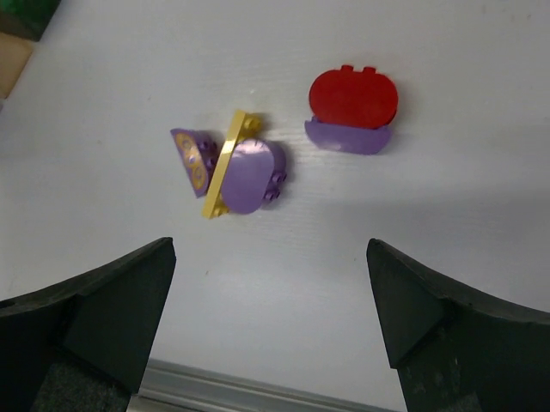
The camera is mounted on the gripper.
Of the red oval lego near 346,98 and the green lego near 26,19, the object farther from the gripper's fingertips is the green lego.
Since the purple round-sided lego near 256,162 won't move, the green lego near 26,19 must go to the right in the image to meet it.
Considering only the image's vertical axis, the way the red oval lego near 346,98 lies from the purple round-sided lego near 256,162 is up.
